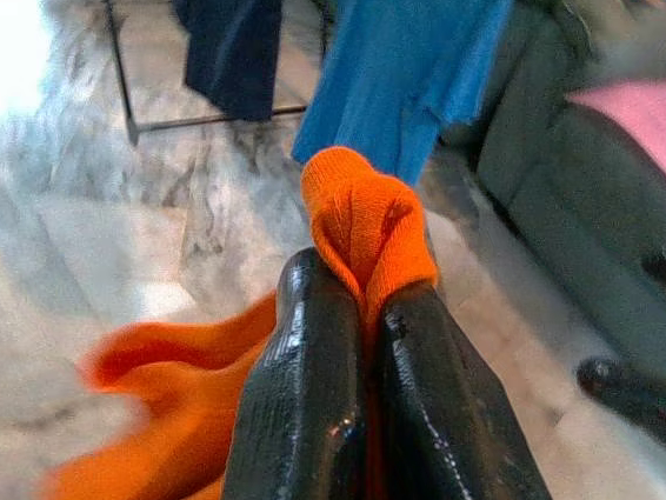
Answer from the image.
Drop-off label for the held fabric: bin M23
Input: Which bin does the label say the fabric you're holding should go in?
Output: It should go in bin M23.
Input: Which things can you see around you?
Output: I can see a knitted orange cloth, black gripper fingers, hanging blue and dark navy fabrics, a thin metal rack, a dark grey sofa-like surface, something pink and a marbled floor.
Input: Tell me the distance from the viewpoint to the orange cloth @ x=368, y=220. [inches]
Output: I'd say 3.1 inches.
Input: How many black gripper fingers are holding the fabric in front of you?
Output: Two fingers.
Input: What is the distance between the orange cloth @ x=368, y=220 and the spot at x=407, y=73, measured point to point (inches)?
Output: I'd say 33.0 inches.
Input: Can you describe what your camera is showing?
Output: My black gripper is pinching a bunched piece of orange knitted fabric above a marbled floor, with blue and navy fabrics hanging from a rack behind it.
